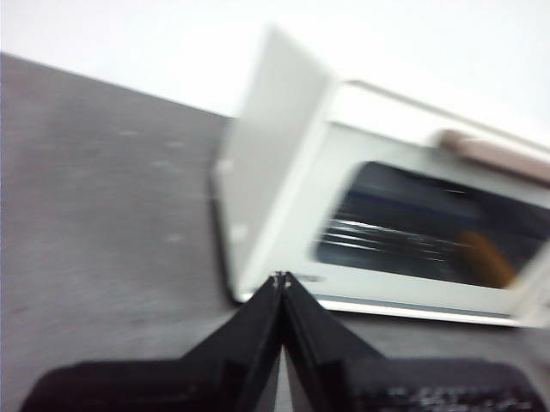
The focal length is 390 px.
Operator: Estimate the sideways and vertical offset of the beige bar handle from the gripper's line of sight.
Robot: right: 5.1 inches / up: 0.6 inches
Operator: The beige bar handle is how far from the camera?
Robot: 9.8 inches
